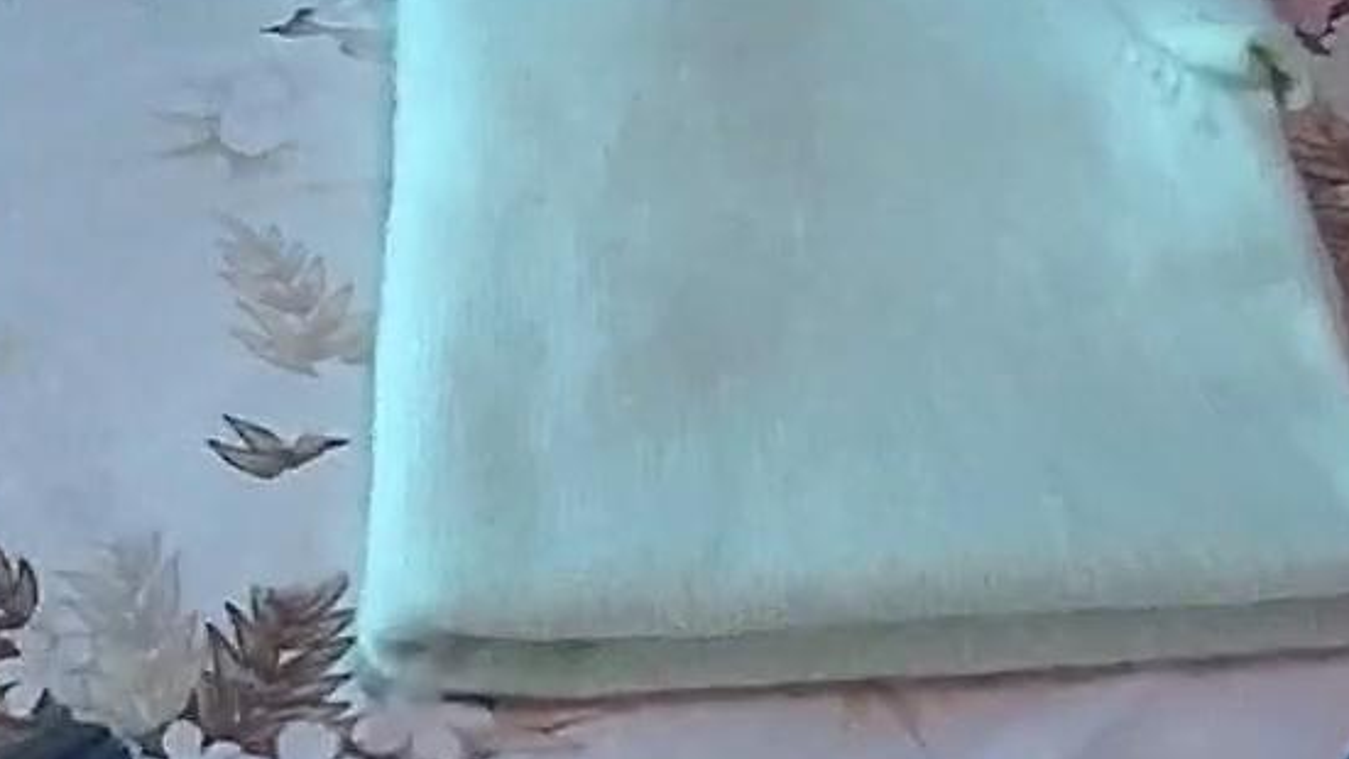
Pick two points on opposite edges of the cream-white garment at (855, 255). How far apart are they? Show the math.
Actual size ≈ 17.7 cm
Endpoints: (390, 228), (1329, 284)
Size in pixels = sqrt((1329 - 390)^2 + (284 - 228)^2) = 941 px
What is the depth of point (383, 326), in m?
0.320
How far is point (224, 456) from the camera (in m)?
0.315
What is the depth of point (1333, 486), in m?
0.300
